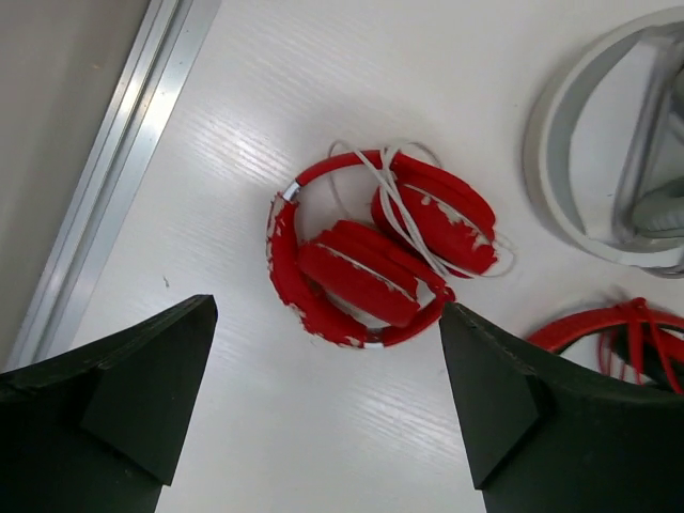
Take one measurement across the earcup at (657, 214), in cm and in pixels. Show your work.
Real size ≈ 3.7 cm
Edge pixels: (657, 189), (657, 237)
Apparent size = 237 - 189 = 48 px
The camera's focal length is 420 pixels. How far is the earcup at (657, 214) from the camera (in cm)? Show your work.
Distance = focal length × real size / apparent size = 420 × 3.7 / 48 = 32.4 cm
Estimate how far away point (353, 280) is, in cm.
27.3
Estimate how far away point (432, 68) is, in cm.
30.9
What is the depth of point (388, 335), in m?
0.320
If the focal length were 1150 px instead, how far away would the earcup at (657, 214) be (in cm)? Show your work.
Distance = focal length × real size / apparent size = 1150 × 3.7 / 48 = 88.6 cm
